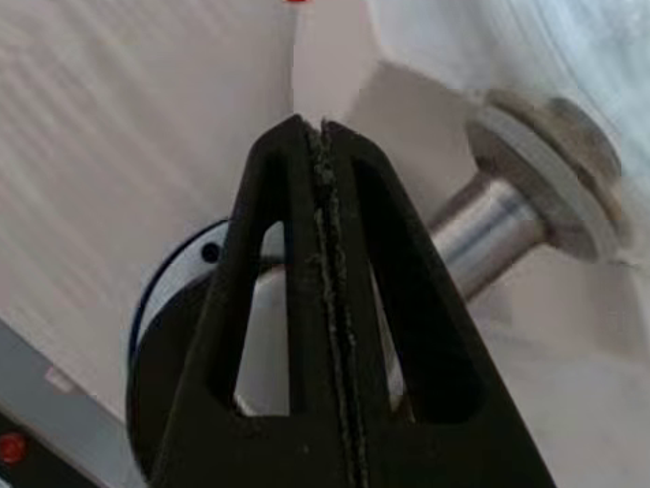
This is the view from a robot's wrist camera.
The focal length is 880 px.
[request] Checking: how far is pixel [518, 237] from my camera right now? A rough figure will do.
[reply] 6 inches
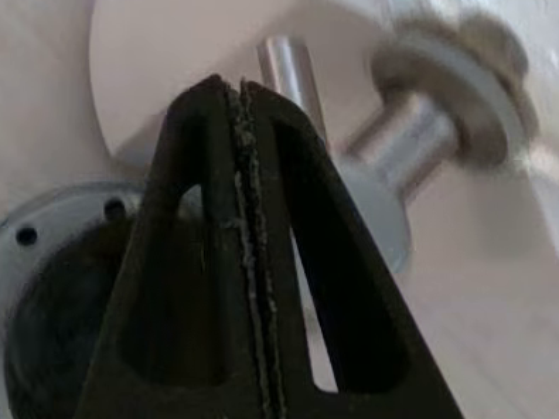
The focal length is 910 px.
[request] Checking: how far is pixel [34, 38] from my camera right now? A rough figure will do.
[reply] 15 inches
